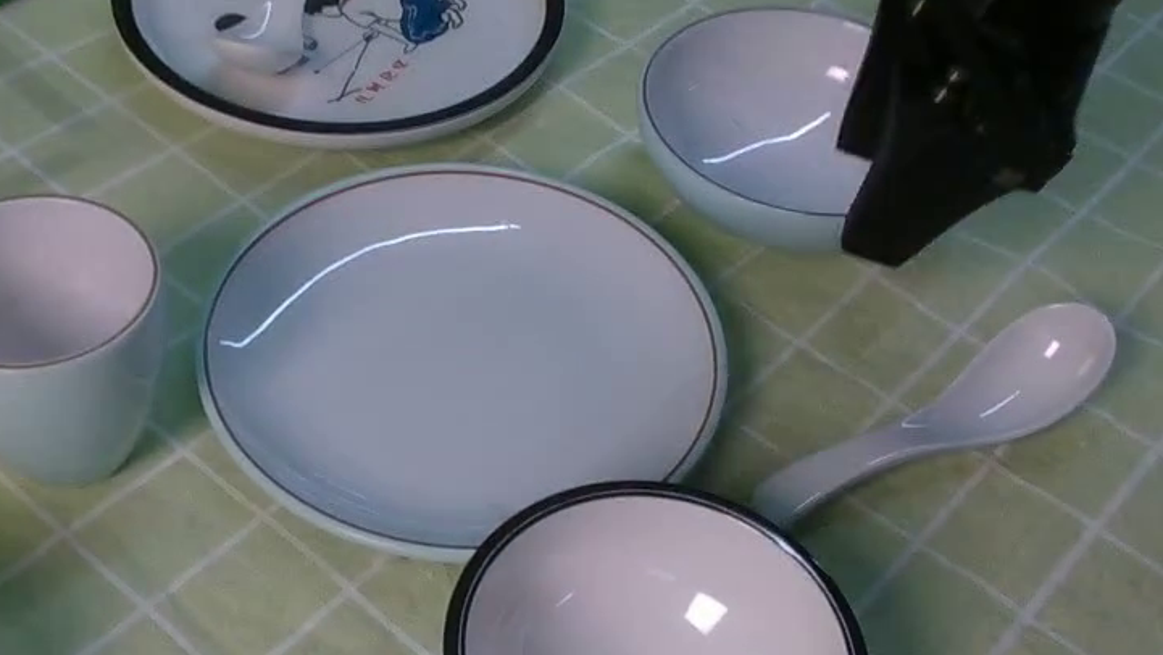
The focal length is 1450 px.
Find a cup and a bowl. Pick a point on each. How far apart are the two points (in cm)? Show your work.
Cup: pixel (31, 292), depth ≈ 45.8 cm
Bowl: pixel (655, 647), depth ≈ 41.9 cm
Difference in the image plane ≈ 21.9 cm
Depth difference = 45.8 − 41.9 = 3.9 cm
Distance = √(difference in the image plane² + depth difference²) = √(21.9² + 3.9²) = 22.2 cm
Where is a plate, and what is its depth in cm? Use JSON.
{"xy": [462, 341], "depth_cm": 51.6}
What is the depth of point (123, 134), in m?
0.581
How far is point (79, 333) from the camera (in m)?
0.466
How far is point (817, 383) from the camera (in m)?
0.524
